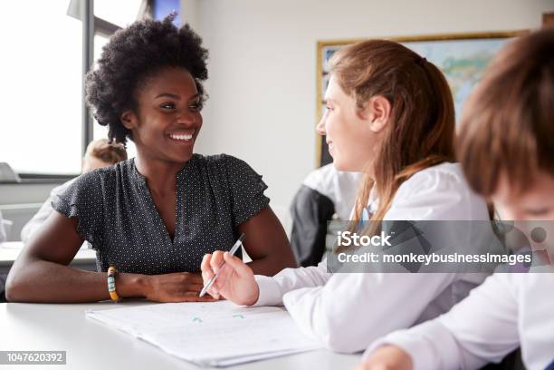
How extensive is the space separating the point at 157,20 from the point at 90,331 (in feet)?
3.67

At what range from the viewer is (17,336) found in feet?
3.37

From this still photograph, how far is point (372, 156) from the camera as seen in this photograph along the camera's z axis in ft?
3.80

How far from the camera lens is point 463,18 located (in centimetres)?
516

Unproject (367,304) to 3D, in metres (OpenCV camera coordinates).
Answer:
(0.14, 0.18, 0.90)

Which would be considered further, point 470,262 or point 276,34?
point 276,34

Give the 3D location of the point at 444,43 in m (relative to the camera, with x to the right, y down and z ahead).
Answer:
(1.46, -1.23, 5.19)

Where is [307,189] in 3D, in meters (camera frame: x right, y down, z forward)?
(0.18, 0.03, 3.59)

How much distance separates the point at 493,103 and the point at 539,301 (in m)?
0.28

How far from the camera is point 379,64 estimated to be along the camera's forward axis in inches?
44.6

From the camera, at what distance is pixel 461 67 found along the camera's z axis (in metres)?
5.14

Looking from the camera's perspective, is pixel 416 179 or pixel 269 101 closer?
pixel 416 179

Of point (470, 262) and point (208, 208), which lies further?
point (208, 208)

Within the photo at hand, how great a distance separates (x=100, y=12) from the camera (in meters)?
4.96

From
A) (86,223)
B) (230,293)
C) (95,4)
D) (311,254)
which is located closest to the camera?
(230,293)

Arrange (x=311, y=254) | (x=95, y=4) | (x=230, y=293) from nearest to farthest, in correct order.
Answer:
(x=230, y=293)
(x=311, y=254)
(x=95, y=4)

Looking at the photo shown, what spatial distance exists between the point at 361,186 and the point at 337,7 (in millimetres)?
4464

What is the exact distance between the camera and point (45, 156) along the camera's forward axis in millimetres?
4539

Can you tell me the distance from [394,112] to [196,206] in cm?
74

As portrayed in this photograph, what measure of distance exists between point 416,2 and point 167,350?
16.2ft

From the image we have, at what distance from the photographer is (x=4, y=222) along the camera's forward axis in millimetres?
3549

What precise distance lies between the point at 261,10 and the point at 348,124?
473cm

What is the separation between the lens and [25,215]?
4035 mm
